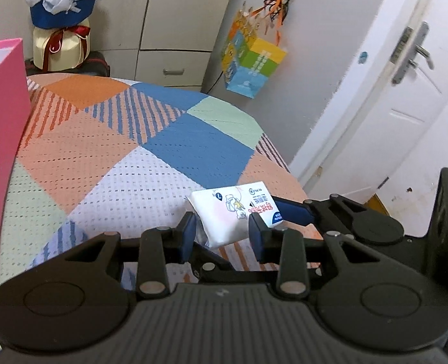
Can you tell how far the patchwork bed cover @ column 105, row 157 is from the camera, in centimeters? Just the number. 25.3
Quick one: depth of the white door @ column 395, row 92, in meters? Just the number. 0.567
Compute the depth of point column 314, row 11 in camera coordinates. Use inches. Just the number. 20.2
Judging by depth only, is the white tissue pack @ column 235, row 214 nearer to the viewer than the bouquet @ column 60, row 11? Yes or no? Yes.
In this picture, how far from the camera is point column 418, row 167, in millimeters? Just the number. 1067
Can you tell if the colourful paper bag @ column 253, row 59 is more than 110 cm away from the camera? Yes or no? No.
